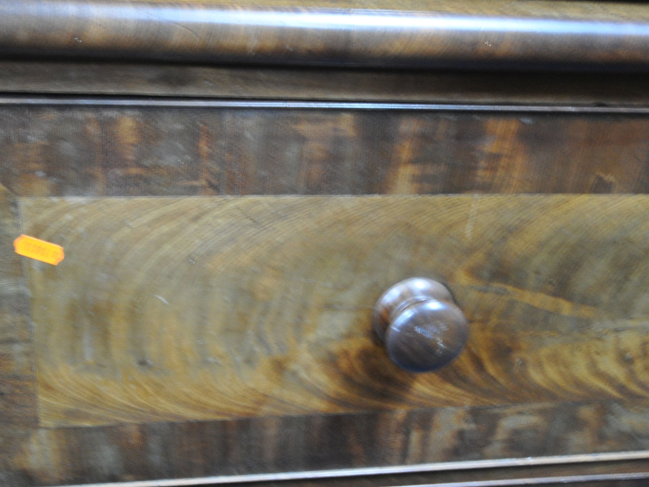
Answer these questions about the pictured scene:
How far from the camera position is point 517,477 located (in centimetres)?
44

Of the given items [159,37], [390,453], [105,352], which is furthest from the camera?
[390,453]

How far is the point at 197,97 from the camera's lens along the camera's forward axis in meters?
0.32

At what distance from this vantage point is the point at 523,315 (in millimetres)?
393

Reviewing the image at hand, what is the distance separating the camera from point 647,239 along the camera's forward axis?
39 cm

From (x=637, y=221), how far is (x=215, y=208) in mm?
224

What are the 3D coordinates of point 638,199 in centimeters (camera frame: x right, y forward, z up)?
(16, 38, 2)

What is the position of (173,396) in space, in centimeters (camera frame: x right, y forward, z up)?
(-8, 37, -8)

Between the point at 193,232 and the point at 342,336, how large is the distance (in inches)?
3.9

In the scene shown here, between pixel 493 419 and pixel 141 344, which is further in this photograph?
pixel 493 419

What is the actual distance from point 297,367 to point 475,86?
0.55 ft

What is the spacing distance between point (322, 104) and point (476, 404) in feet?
0.65

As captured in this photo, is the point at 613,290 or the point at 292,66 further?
the point at 613,290

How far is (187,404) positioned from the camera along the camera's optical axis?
1.22 feet

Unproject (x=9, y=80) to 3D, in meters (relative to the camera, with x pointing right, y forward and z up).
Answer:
(-0.14, 0.30, 0.07)

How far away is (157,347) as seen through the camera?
0.35 m

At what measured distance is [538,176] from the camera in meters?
0.37

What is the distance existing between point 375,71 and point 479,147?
66 mm

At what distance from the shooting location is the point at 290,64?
320mm

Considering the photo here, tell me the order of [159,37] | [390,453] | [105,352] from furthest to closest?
[390,453] > [105,352] > [159,37]

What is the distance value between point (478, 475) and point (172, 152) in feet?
0.90

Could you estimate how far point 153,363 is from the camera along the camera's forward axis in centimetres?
36

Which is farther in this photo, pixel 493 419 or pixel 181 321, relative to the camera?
pixel 493 419
